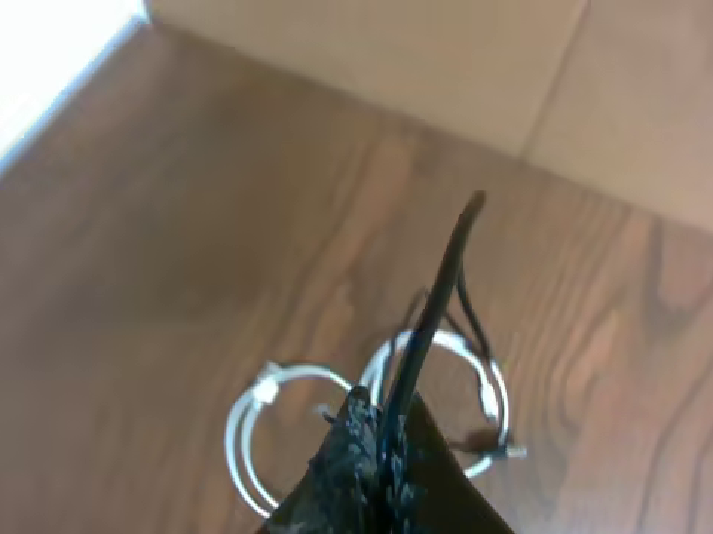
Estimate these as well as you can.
Is the spot at <293, 149> less than 90 centimeters out from the lens?
Options: Yes | No
-> Yes
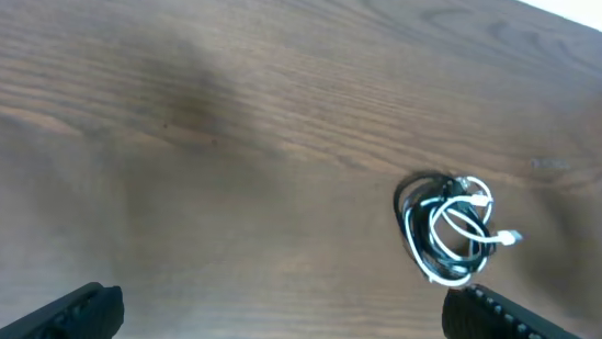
Is the spot at <450, 188> less than 18 centimeters out from the lens?
Options: No | Yes
-> No
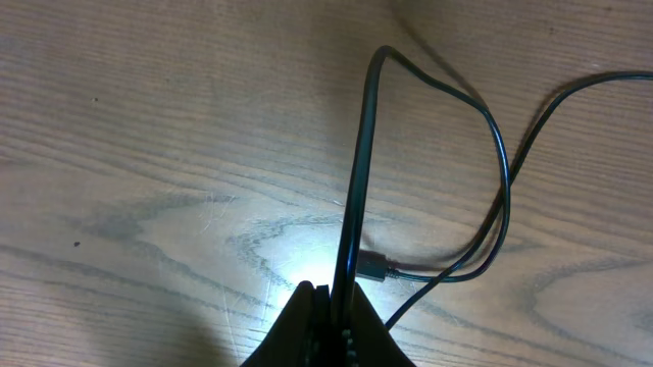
Is the spot at <41, 314> less than 43 centimeters out from the lens?
Options: Yes | No
-> Yes
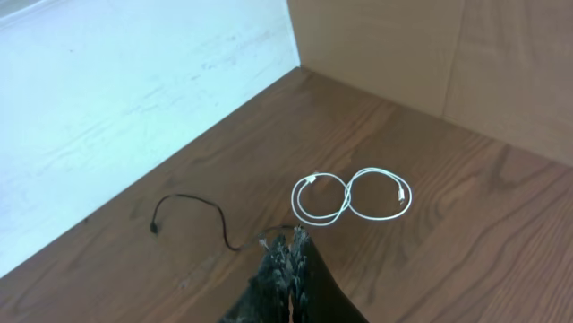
Is the white wall located at <134, 107> less than 30 centimeters out from the lens?
Options: No | Yes
-> No
